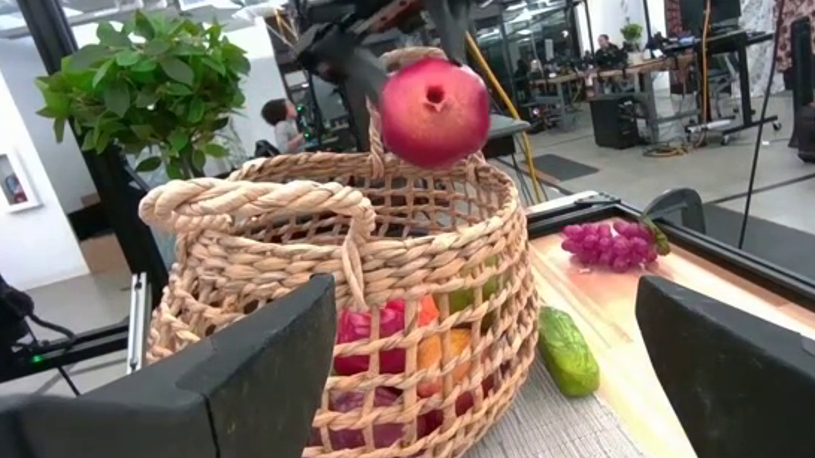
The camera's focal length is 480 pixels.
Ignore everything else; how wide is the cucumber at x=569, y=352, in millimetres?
38 mm.
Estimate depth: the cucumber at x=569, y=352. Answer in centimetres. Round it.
40 cm.
